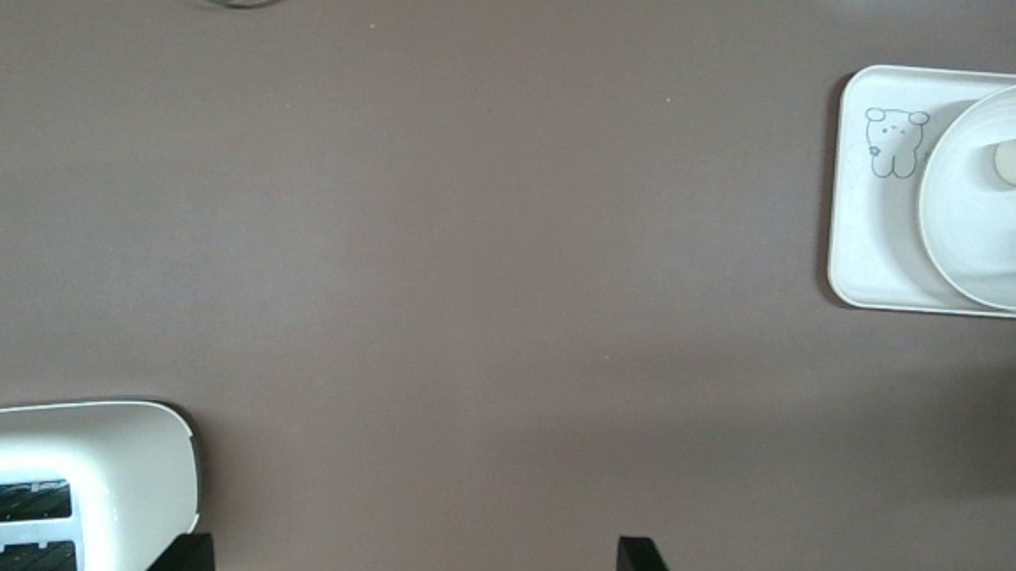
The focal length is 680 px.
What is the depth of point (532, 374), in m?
0.621
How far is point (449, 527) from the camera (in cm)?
62.0
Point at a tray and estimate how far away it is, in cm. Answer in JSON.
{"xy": [897, 110], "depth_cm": 62.1}
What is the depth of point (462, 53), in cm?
61.3
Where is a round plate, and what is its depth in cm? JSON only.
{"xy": [967, 207], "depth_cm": 62.2}
